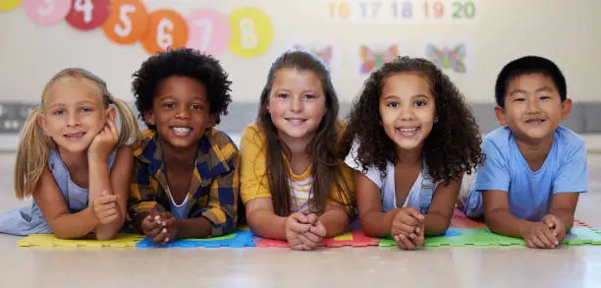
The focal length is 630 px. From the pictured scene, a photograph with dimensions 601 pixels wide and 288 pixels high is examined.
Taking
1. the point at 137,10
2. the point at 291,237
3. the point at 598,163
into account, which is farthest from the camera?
the point at 137,10

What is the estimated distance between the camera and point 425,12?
15.6 feet

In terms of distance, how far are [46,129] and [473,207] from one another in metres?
1.41

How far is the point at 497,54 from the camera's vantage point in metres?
4.82

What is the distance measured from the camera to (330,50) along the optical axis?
4.79 meters

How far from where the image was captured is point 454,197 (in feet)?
6.12

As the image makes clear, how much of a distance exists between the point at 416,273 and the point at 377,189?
46cm

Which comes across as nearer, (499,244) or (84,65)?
(499,244)

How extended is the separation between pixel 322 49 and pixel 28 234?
321cm

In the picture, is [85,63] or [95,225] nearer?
[95,225]

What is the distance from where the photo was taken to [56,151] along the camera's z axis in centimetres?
183

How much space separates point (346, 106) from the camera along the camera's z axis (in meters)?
4.83

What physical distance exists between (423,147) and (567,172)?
43 cm

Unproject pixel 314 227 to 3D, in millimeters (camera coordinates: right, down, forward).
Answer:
(38, 221, 1676)

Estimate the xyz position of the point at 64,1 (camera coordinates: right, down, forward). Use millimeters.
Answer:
(-1769, -1067, 4738)

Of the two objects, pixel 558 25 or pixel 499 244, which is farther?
pixel 558 25

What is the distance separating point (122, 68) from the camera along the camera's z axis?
479 cm

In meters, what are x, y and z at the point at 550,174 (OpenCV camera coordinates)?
(0.76, 0.09, 1.92)

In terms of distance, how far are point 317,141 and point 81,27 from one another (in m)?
3.40

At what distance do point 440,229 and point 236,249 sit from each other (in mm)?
596

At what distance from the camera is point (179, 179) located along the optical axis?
197 cm

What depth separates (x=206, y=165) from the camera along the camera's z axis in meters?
1.94

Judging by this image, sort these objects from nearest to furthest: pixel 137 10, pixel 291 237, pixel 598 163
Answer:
pixel 291 237
pixel 598 163
pixel 137 10
